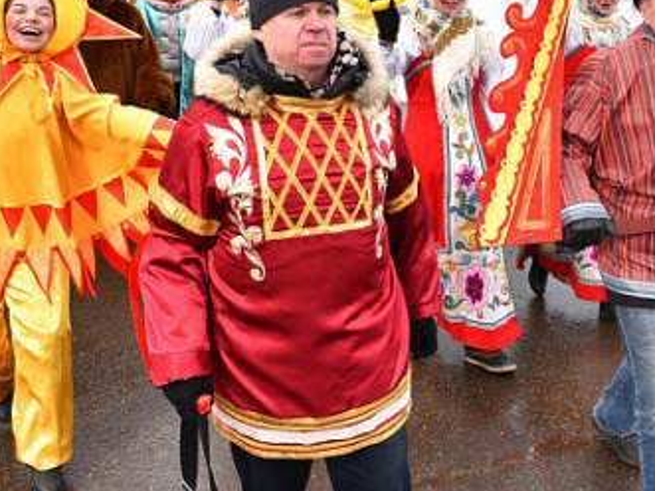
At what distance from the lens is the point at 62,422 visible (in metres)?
3.67

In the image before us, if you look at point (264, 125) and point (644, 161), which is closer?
point (264, 125)

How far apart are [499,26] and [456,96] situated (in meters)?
9.47

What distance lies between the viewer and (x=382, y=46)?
16.0 ft

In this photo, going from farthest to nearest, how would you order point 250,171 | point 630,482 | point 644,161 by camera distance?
1. point 630,482
2. point 644,161
3. point 250,171

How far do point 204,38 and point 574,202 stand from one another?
13.0 feet

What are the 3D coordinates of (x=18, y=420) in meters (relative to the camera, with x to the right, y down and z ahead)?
(-1.07, 0.61, 3.68)

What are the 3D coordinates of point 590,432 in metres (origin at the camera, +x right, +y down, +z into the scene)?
(1.07, 0.76, 3.94)

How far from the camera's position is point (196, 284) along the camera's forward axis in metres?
2.35

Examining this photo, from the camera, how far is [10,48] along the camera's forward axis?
348 centimetres

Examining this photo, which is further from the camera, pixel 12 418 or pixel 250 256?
pixel 12 418

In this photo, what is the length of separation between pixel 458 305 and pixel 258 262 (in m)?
2.44

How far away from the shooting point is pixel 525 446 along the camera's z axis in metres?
3.86

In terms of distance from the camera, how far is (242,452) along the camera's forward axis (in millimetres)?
2533

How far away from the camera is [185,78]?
6.74 meters

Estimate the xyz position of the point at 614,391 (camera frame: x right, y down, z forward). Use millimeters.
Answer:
(1098, 561, 3703)

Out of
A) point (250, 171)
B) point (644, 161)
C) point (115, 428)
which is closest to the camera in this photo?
point (250, 171)

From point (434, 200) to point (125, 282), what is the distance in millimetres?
2232

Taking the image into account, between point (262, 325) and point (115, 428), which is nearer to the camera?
point (262, 325)

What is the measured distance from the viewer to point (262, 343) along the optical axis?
2.33 m

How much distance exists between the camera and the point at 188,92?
679 centimetres

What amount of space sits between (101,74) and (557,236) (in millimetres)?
3053

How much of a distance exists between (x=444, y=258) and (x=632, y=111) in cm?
198
